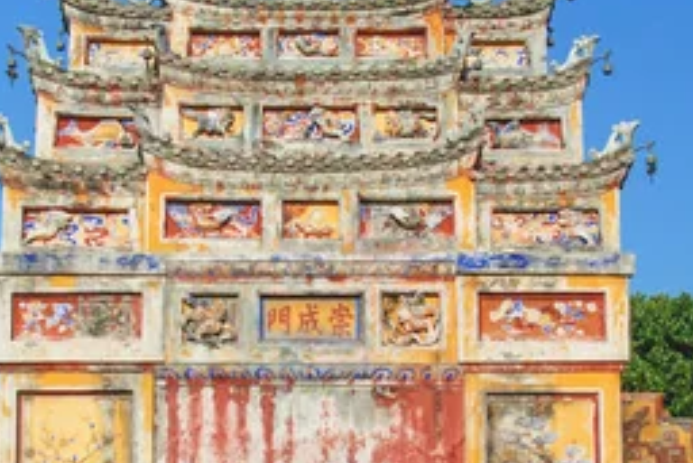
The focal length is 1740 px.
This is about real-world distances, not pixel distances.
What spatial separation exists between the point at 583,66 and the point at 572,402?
3533 millimetres

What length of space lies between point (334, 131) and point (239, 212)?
4.42ft

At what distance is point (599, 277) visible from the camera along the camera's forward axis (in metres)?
15.3

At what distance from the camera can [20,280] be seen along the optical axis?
1514cm

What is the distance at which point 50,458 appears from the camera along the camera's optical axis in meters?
14.9

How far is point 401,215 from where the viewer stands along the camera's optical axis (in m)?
15.6

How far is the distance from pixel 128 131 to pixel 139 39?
1.14 meters

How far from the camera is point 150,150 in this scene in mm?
15520

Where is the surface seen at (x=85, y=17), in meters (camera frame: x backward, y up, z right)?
(-17.29, 2.12, -2.59)

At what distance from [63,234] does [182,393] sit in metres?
1.83

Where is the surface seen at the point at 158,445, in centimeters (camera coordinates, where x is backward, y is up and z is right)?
(-1493, -184, -162)

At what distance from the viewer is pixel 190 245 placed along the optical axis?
15459mm

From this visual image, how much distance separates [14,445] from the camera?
48.8 ft

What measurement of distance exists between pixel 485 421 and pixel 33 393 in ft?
12.9

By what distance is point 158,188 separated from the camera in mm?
15529

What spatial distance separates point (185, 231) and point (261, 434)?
1.97 metres

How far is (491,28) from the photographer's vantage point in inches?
694

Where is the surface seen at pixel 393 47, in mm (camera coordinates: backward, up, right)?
(-17004, 1783, 458)
